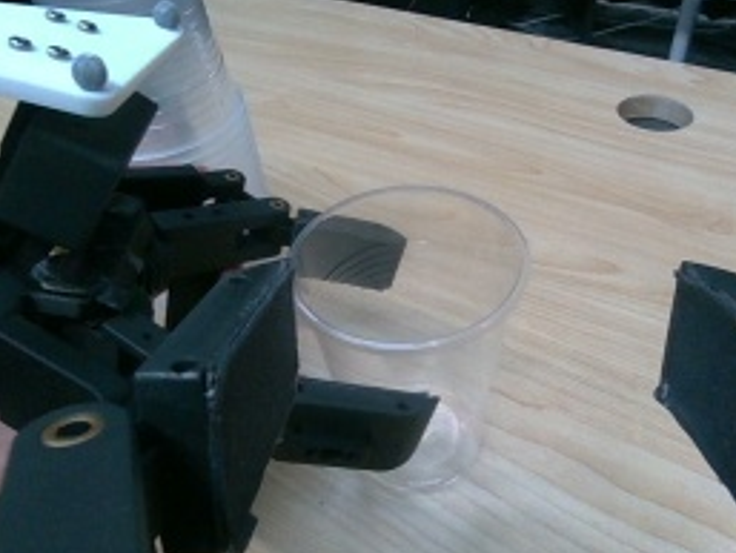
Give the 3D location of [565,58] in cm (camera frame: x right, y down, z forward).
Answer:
(15.6, -17.1, 47.7)

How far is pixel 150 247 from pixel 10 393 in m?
0.056

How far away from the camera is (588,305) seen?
286 millimetres

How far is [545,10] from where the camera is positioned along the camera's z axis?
2028mm

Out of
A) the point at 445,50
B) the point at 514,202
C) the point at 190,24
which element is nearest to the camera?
the point at 190,24

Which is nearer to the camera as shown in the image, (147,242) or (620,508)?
(147,242)

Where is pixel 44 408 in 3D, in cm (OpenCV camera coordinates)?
(-7.4, 3.0, 14.9)

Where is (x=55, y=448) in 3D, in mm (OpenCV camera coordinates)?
(-33, 18, 68)

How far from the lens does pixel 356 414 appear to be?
0.153 m

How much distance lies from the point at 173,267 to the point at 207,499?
0.129 m

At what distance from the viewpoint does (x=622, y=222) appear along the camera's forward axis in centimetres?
32.7

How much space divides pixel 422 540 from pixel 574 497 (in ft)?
0.186

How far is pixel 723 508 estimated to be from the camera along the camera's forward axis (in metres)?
0.209

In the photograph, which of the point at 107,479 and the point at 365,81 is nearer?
the point at 107,479

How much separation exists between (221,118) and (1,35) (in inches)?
4.35

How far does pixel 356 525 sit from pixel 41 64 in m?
0.169

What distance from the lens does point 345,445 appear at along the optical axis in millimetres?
160

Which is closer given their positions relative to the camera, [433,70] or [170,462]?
[170,462]

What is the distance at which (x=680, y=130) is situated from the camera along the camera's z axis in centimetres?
38.9

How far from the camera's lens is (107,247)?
171mm

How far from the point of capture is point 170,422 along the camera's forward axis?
7.3 cm

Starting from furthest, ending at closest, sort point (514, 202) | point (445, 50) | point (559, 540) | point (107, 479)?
point (445, 50), point (514, 202), point (559, 540), point (107, 479)

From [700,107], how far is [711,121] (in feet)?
0.067
